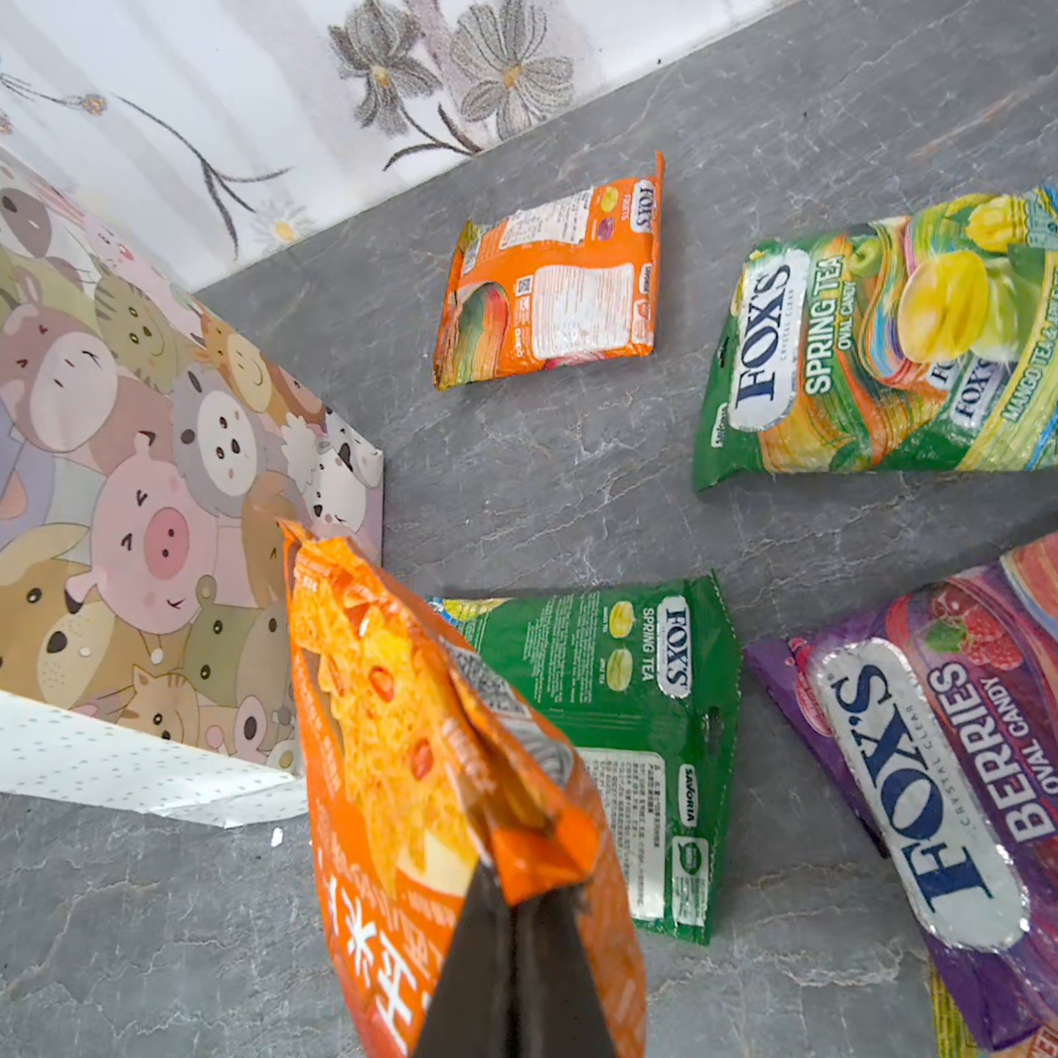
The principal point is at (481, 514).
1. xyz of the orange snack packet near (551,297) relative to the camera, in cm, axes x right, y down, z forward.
(2.3, -11.8, 41.1)
